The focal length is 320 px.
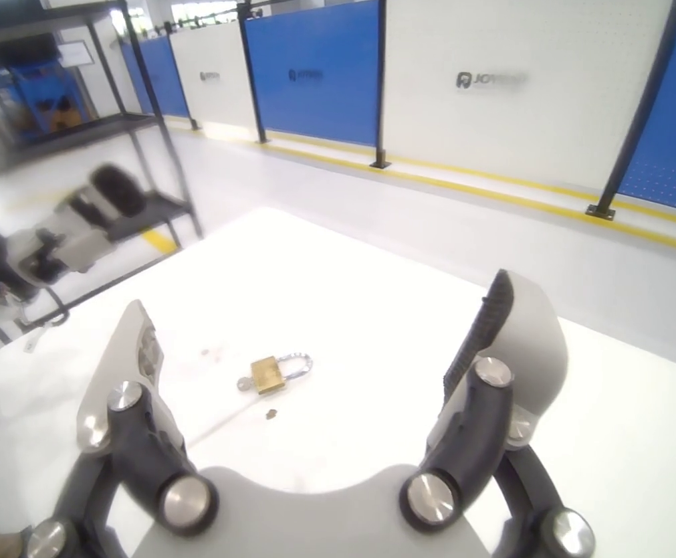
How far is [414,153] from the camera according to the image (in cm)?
237.3

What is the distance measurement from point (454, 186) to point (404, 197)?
1.114ft

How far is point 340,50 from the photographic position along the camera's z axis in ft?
7.480

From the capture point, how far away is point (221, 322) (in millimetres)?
481

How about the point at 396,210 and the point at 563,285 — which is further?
the point at 396,210

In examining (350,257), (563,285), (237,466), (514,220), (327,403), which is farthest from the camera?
(514,220)

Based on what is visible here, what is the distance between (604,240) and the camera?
1.590 metres

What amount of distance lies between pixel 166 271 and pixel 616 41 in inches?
82.03

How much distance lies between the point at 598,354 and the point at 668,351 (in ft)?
3.609

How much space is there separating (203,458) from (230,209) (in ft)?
6.849

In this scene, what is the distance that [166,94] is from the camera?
3.585 m

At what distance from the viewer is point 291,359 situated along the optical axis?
0.421 m

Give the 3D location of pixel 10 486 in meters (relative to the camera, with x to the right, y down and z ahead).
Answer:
(-0.380, 0.241, 0.320)

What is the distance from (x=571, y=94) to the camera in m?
1.622

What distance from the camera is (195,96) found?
11.141 feet

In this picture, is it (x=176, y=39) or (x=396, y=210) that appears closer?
(x=396, y=210)

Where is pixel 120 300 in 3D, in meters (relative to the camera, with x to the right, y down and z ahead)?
(-0.378, 0.036, 0.530)

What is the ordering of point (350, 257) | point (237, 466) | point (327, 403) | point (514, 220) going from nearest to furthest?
point (237, 466)
point (327, 403)
point (350, 257)
point (514, 220)

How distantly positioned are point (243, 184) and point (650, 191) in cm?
252.8

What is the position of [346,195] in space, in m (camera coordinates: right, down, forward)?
(0.053, -0.562, 2.175)

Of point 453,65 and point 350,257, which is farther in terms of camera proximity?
point 453,65

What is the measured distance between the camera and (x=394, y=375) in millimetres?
396

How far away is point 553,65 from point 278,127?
2.270m
